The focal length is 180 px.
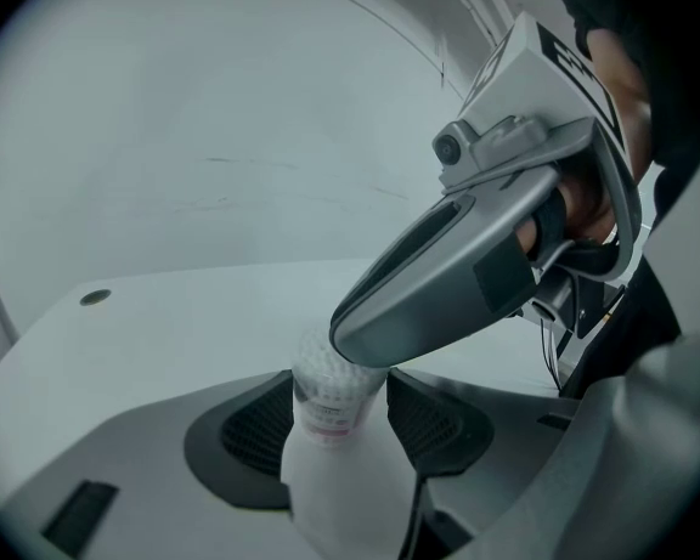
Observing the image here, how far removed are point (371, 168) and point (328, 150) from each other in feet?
0.756

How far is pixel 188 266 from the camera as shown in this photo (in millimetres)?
493

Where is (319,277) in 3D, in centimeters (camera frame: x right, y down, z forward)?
(-7.7, -0.6, 44.9)

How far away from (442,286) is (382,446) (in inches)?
6.71

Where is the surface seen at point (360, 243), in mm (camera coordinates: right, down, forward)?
(51, -179, 888)

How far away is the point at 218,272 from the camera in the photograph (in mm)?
374

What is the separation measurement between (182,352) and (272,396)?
0.606ft

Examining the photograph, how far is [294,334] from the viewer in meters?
0.240

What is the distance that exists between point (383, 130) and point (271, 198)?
2.089 ft

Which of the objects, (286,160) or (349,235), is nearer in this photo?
(286,160)

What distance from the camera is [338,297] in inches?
14.52

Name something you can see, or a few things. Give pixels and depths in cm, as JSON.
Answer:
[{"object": "container", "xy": [331, 386], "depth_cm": 7.5}]

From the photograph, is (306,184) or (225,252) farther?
(306,184)

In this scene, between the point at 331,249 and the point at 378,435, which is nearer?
the point at 378,435

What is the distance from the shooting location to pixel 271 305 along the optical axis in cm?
29.5

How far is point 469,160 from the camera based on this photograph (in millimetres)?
79

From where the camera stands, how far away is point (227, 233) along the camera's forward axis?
53.9 cm

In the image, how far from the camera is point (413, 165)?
3.032ft
